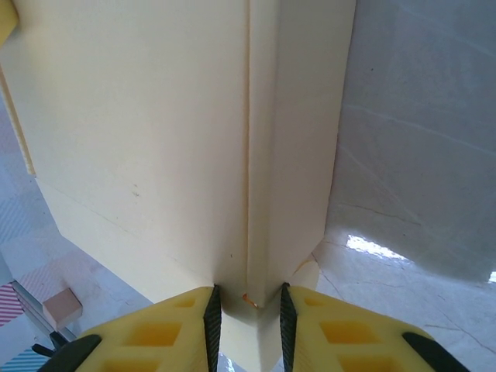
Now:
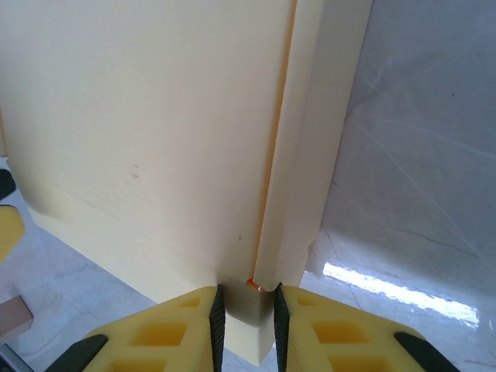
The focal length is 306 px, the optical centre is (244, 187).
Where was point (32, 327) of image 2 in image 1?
[83, 314]
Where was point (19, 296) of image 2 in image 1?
[69, 288]
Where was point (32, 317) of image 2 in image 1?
[81, 305]
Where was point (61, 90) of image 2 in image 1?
[43, 110]
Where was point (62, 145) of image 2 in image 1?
[56, 157]
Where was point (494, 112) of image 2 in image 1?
[410, 82]
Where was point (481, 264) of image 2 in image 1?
[424, 232]
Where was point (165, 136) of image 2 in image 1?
[116, 142]
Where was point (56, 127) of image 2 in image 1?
[48, 142]
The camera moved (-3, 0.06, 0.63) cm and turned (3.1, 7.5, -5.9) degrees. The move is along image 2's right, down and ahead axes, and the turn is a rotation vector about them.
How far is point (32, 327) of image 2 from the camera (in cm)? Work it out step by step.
Match in image 1: (83, 314)
Lens distortion: small
Without the rotation = (83, 314) rotated by (-3.1, -7.5, 5.9) degrees = (8, 325)
Parallax in x = 8 - 32 = -24 px
Pixels from centre = 8 - 244 = -236 px
Depth = (focal length * move right - pixels from centre * move ahead) / parallax = (306 * (-3) - (-236) * 0.63) / (-24) = (-918 - (-148.68)) / (-24) = -769.32 / (-24) = 32.1 cm
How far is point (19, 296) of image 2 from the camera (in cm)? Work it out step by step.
Match in image 1: (69, 288)
Lens distortion: small
Without the rotation = (69, 288) rotated by (-3.1, -7.5, 5.9) degrees = (-5, 294)
Parallax in x = -5 - 19 = -24 px
Pixels from centre = -5 - 244 = -249 px
Depth = (focal length * move right - pixels from centre * move ahead) / parallax = (306 * (-3) - (-249) * 0.63) / (-24) = (-918 - (-156.87)) / (-24) = -761.13 / (-24) = 31.7 cm
